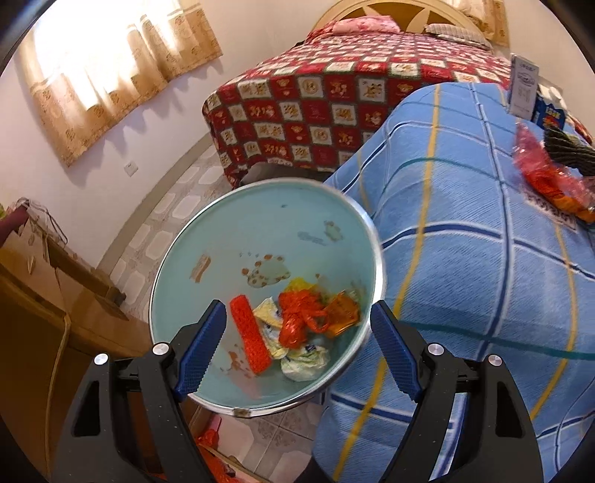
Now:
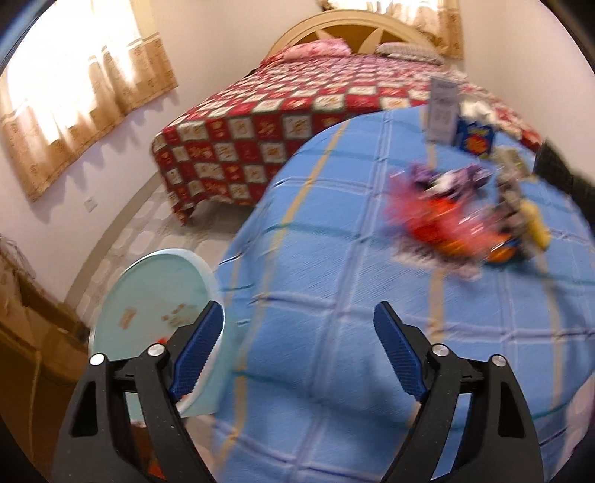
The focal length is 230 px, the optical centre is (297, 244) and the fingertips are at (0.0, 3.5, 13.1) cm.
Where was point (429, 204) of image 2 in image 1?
[544, 161]
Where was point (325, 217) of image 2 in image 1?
[464, 158]
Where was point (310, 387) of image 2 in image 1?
[496, 318]
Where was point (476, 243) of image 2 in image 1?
[584, 201]
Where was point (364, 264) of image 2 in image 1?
[510, 202]
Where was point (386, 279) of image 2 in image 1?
[528, 219]
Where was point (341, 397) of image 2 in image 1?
[515, 332]
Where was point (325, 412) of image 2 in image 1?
[497, 352]
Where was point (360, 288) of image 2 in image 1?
[515, 222]
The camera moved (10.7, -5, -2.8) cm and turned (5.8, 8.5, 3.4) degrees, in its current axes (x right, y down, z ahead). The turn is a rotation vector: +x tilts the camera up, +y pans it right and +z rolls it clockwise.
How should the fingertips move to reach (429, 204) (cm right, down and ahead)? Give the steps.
In image 1: (544, 161)
Lens distortion: too large to triangulate
Depth: about 18.0 cm
Right of the camera: about 11.8 cm
Down from the camera: about -3.6 cm
From the fingertips = (right, down, depth) - fingertips = (11.8, -3.6, 18.0) - (0.0, 3.5, 13.1) = (11.8, -7.1, 4.9) cm
Would closing now pinch that exact spot? no
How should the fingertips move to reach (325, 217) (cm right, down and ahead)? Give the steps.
In image 1: (464, 158)
Lens distortion: too large to triangulate
Depth: about 23.3 cm
Right of the camera = (x - centre x) * depth / focal length = (325 - 297) * 23.3 / 230 = 2.8 cm
Down from the camera = (y - centre y) * depth / focal length = (217 - 244) * 23.3 / 230 = -2.7 cm
From the fingertips = (right, down, depth) - fingertips = (2.8, -2.7, 23.3) - (0.0, 3.5, 13.1) = (2.8, -6.2, 10.2) cm
Would closing now pinch that exact spot? no
